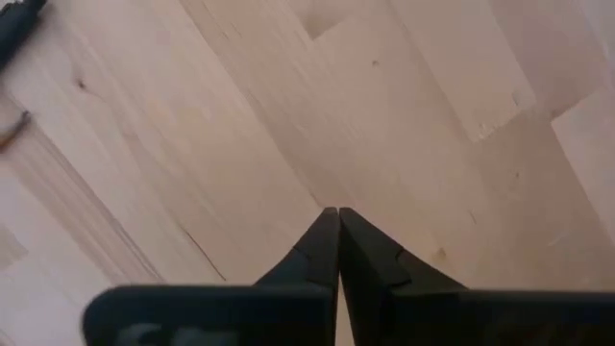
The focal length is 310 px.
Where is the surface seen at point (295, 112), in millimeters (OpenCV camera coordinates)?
(-6, -32, 167)

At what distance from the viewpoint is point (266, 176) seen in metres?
0.169

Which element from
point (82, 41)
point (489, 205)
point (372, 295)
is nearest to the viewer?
point (372, 295)

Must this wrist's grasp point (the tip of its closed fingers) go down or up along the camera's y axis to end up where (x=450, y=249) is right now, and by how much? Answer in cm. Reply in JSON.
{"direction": "down", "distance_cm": 2.7}

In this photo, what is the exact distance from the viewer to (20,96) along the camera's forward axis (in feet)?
0.502

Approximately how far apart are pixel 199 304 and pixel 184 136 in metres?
0.143

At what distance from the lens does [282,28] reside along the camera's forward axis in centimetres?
16.1

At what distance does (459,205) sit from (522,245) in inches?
1.94

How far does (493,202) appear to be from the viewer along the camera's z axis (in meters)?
0.183

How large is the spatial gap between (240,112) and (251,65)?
0.025 m

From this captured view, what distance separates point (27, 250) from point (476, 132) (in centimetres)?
25.1

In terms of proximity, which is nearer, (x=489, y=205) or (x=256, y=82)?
(x=256, y=82)

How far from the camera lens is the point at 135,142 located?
0.161 m

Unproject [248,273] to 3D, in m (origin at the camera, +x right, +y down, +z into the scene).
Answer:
(-0.032, 0.056, 0.174)

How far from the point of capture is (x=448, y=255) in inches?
7.25

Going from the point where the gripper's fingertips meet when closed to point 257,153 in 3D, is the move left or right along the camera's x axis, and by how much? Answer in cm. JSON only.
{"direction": "left", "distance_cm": 3.7}

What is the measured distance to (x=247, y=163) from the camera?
167 millimetres

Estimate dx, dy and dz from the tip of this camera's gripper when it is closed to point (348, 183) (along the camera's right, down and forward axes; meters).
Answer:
(0.013, -0.012, 0.064)

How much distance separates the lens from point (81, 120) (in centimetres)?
15.7

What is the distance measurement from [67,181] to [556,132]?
273 mm

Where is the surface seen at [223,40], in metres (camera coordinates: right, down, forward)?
(-0.042, -0.067, 0.159)

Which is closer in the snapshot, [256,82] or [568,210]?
[256,82]

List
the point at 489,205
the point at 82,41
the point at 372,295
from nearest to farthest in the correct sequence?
1. the point at 372,295
2. the point at 82,41
3. the point at 489,205

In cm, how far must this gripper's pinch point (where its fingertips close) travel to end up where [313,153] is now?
6.8

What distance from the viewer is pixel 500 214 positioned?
0.606 ft

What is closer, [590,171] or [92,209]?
[92,209]

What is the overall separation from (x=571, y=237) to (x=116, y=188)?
0.872 feet
